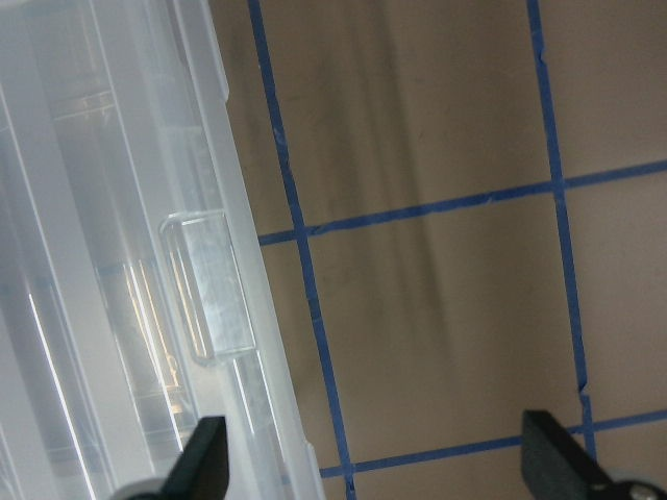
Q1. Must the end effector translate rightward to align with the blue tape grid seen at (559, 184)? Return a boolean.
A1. true

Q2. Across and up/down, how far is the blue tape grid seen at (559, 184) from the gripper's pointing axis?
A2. 18.8 cm right, 8.5 cm up

